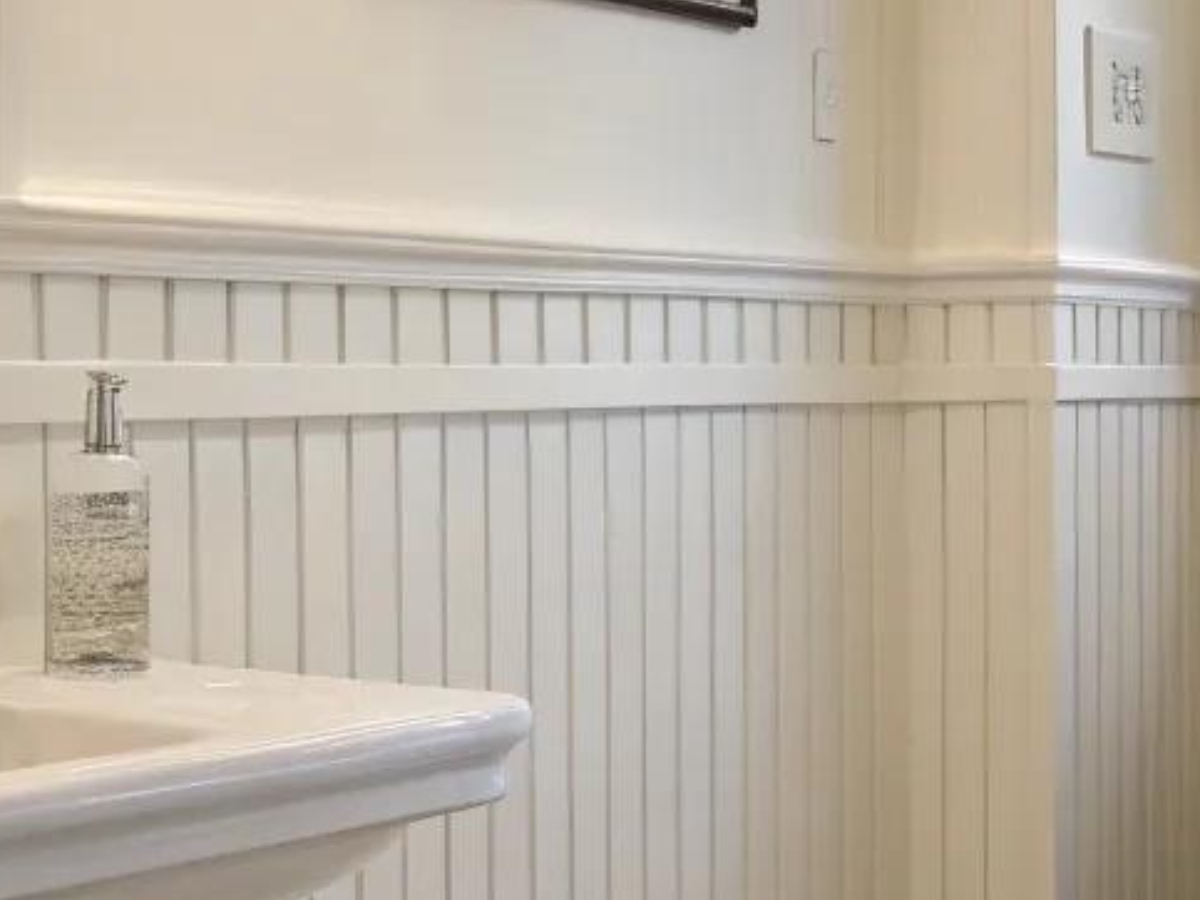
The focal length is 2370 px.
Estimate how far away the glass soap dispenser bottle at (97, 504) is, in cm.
163.1
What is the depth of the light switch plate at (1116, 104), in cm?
253.7
